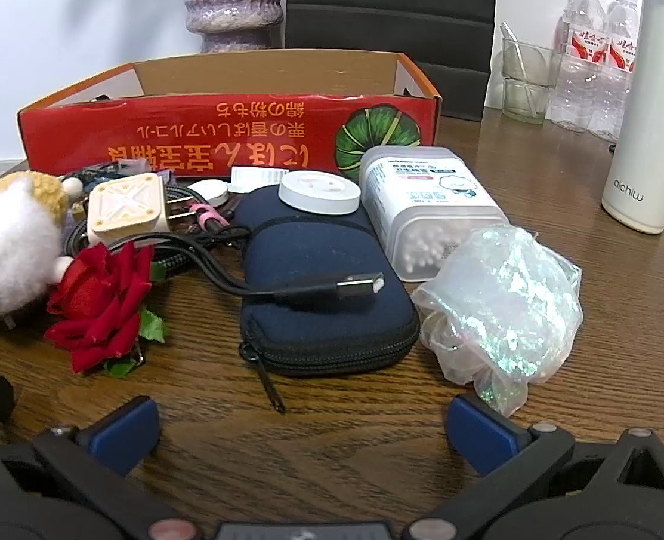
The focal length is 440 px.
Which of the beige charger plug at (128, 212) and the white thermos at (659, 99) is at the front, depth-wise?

The beige charger plug

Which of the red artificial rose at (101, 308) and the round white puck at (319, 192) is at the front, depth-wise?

The red artificial rose

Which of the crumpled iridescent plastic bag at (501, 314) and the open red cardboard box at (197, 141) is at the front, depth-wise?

The crumpled iridescent plastic bag

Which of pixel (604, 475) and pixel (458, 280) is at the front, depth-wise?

Pixel (604, 475)

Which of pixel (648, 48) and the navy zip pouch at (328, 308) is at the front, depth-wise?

The navy zip pouch at (328, 308)

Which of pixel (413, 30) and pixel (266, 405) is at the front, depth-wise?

Pixel (266, 405)

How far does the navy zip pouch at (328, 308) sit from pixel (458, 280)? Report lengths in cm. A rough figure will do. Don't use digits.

Five centimetres

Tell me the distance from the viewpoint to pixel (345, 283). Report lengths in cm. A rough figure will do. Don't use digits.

Fifteen centimetres

